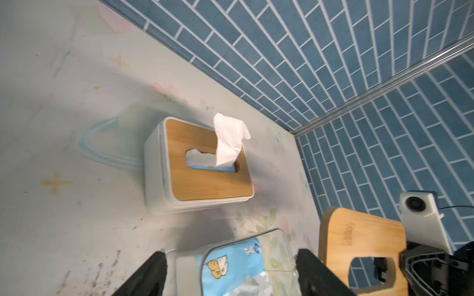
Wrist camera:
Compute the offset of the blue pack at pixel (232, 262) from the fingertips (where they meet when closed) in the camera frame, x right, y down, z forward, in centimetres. (0.2, 8.6, 13.8)
